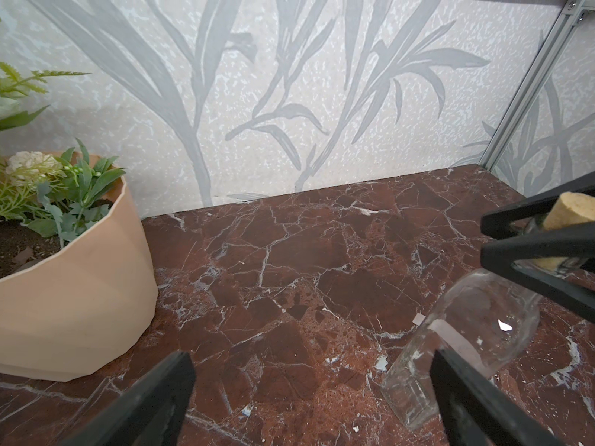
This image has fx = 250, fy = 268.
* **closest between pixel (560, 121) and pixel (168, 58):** pixel (168, 58)
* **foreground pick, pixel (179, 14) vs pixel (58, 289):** pixel (58, 289)
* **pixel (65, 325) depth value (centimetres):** 23.8
